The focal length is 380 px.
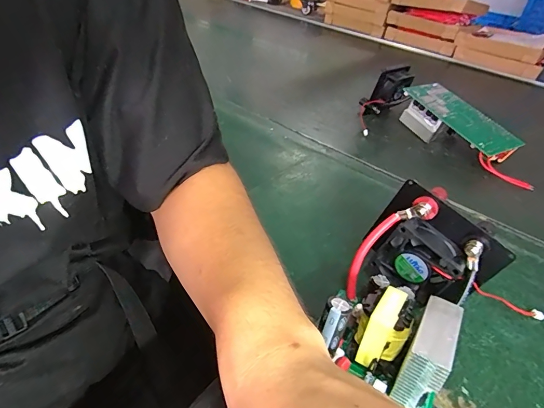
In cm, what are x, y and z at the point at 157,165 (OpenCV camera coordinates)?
(-8.7, -2.9, 28.3)

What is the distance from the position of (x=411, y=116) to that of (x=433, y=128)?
0.164 ft

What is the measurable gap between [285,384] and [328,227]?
283 mm

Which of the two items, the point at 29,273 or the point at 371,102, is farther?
the point at 371,102

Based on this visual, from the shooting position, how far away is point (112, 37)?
21.8 cm

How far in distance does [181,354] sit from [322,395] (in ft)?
1.058

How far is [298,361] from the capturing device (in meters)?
0.172

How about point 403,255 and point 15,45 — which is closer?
point 15,45

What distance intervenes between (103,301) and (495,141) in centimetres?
60.5

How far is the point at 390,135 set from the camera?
68.3cm

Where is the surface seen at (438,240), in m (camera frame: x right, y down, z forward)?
(0.139, 0.031, 0.321)

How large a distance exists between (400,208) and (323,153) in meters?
0.252

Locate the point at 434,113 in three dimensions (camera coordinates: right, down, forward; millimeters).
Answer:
(271, -150, 643)

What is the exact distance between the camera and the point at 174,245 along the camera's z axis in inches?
11.38

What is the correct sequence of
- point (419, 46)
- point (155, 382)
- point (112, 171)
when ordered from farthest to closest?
point (419, 46), point (155, 382), point (112, 171)

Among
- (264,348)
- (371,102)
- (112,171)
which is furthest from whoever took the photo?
(371,102)

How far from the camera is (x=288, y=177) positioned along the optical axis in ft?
1.645

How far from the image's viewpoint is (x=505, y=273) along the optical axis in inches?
15.80

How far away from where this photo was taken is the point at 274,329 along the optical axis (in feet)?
0.613

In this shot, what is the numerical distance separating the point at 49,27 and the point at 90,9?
0.025m

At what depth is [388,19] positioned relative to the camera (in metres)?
1.260

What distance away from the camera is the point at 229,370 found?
0.179m
